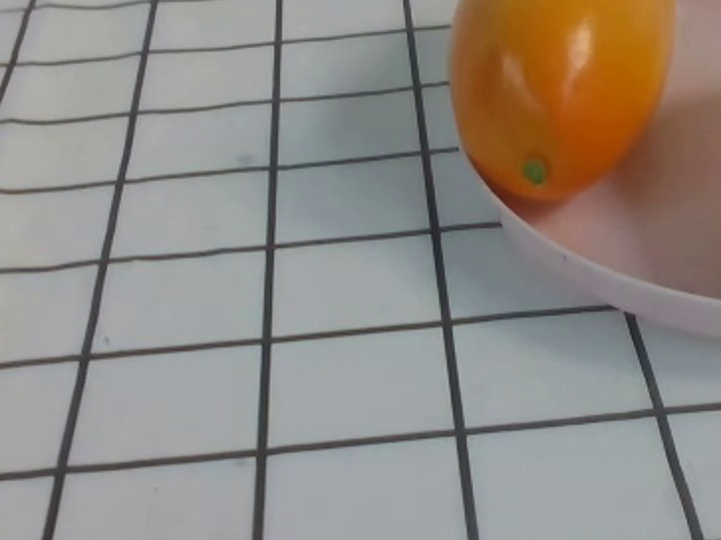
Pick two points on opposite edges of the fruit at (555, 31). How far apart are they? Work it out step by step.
Actual size ≈ 6.1 cm
Edges: (457, 12), (670, 55)
Size in pixels = √((670 - 457)² + (55 - 12)²) = 217 px
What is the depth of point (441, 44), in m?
0.428
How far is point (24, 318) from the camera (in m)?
0.334
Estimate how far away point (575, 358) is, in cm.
30.5
